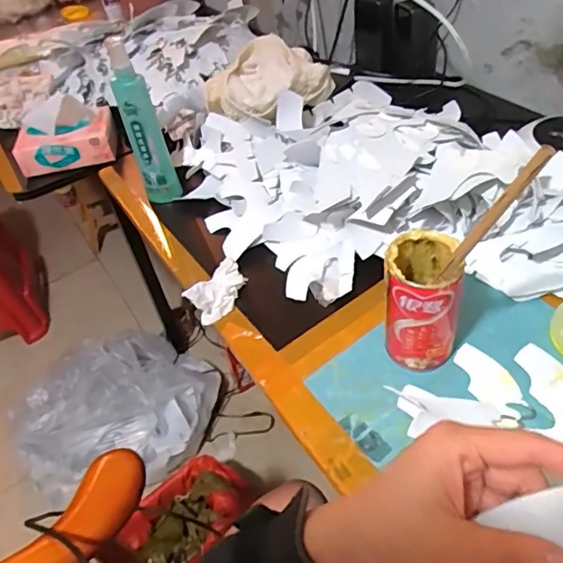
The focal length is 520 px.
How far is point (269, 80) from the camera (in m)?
0.780
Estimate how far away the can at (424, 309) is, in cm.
47.2
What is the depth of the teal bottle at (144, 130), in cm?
67.5
